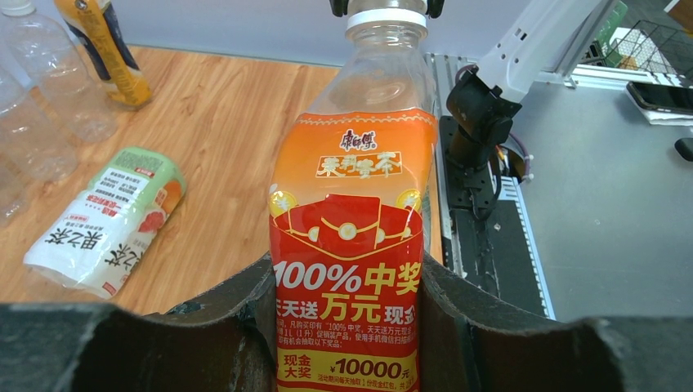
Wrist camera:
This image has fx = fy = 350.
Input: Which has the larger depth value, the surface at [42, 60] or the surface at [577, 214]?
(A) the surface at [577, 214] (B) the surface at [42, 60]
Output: A
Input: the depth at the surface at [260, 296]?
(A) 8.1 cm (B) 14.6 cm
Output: A
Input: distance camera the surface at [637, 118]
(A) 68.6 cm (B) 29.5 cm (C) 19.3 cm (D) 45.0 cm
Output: A
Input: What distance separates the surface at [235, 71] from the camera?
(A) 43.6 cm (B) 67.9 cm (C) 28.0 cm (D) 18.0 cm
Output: B
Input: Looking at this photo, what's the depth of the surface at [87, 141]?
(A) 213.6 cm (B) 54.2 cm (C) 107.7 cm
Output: B
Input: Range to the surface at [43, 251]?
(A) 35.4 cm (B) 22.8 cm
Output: A
